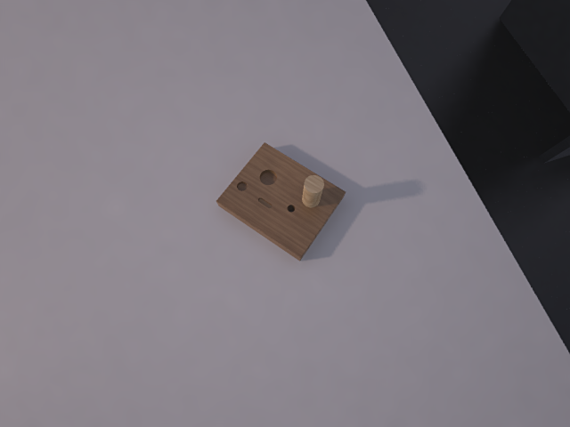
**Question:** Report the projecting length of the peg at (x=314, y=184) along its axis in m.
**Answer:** 0.035

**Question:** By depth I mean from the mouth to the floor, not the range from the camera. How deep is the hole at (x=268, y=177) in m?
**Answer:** 0.007

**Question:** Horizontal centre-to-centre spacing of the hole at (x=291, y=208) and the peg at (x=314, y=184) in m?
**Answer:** 0.021

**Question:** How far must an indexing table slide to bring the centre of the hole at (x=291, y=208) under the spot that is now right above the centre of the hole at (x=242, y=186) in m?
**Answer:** 0.054

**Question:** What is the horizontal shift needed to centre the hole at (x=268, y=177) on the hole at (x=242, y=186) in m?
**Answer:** 0.027

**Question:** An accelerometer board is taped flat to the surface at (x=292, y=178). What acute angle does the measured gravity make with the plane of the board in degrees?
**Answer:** 90

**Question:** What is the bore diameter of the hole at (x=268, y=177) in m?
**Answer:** 0.017

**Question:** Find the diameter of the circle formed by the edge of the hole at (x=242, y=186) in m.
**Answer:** 0.010

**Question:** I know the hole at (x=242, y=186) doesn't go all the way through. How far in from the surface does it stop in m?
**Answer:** 0.004

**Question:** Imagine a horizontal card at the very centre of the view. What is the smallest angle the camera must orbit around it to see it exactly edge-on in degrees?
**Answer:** 70

